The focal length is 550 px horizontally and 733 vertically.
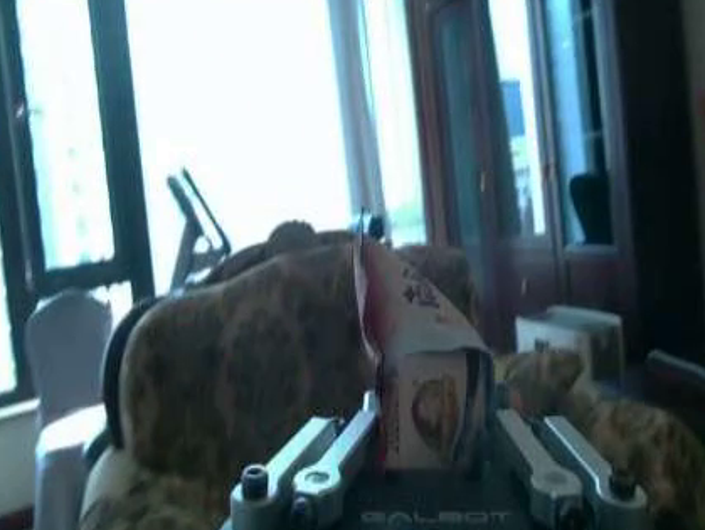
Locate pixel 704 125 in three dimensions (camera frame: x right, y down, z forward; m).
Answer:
(1.478, -0.440, 2.171)

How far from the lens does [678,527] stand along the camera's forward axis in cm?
99.5

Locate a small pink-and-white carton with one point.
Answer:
(419, 379)

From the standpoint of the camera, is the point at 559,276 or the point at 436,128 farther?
the point at 436,128

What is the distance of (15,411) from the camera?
311.6 centimetres

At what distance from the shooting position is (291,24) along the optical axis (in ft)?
11.296

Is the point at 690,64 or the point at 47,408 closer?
the point at 690,64

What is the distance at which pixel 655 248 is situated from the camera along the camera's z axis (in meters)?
2.160

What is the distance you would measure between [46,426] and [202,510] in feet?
6.169

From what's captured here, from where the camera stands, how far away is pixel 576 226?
7.971 ft

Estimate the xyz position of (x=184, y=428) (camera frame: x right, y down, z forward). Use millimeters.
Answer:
(-382, 278, 1305)

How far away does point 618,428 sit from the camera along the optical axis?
1082mm

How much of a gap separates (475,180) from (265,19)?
58.92 inches

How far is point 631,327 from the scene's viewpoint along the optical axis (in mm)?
2170

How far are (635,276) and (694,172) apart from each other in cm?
47.6

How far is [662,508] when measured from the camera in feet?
3.121

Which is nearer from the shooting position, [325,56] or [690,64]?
[690,64]

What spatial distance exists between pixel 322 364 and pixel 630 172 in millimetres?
1444
